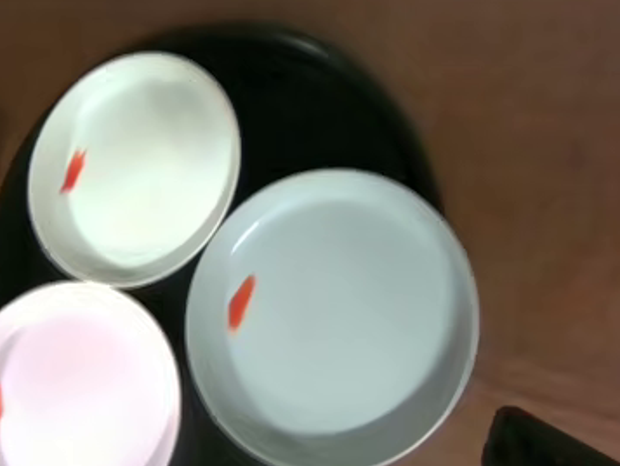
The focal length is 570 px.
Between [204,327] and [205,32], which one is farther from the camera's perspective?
[205,32]

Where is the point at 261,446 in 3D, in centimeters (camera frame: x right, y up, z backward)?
(-3.1, -13.3, -35.4)

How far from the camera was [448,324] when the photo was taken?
351mm

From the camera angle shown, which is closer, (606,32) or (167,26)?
(606,32)

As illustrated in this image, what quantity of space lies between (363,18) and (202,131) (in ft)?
0.49

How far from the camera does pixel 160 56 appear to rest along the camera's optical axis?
1.436 feet

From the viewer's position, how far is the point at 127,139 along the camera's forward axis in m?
0.45

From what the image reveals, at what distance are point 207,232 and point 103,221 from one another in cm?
10.3

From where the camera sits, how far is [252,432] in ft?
1.19

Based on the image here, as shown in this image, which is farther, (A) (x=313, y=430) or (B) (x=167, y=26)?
(B) (x=167, y=26)

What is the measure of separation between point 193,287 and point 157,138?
0.14 meters

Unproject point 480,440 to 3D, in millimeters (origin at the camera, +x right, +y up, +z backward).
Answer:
(98, -123, -355)

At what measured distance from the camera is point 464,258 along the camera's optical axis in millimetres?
344

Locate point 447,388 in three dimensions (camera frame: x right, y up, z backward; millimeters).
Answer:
(75, -87, -335)

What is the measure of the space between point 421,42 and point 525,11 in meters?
0.07

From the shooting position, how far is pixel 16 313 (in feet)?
1.37

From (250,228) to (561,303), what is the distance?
0.651ft

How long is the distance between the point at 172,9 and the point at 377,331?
0.32 metres

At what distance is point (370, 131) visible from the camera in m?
0.40

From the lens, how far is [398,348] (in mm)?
364

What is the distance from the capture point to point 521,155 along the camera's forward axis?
15.19 inches
